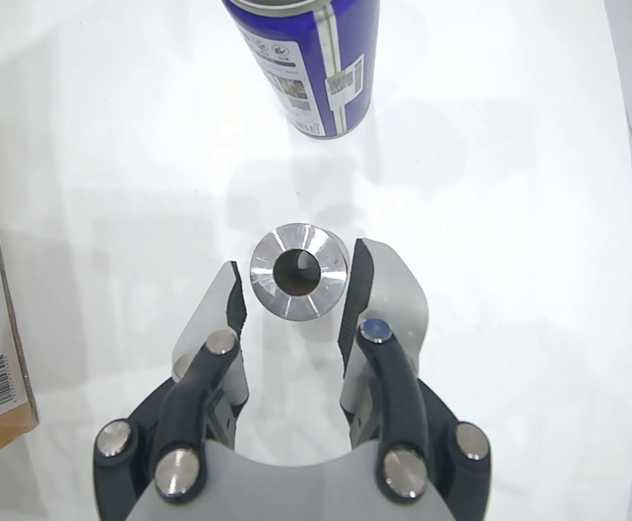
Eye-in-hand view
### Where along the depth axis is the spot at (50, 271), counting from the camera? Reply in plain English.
Approximately 7.7 inches.

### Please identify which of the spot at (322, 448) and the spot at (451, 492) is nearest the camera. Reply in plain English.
I'd say the spot at (451, 492).

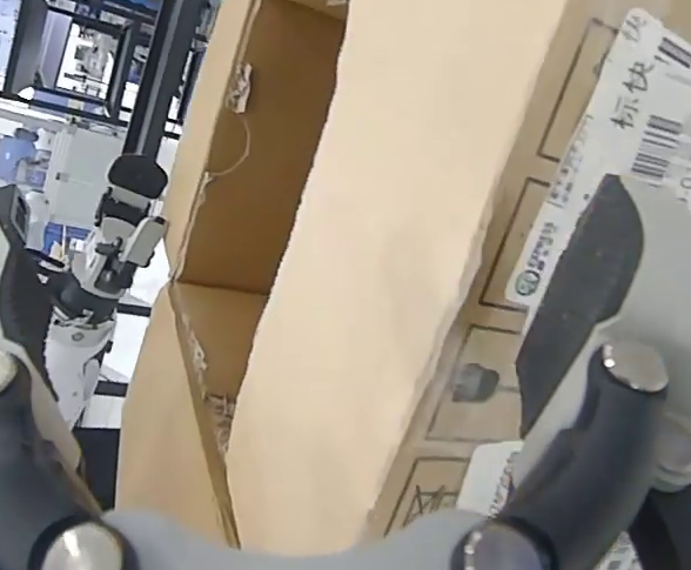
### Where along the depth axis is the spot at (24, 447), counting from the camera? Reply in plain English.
Approximately 2.9 inches.

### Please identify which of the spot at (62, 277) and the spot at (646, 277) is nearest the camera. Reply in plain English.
I'd say the spot at (646, 277).

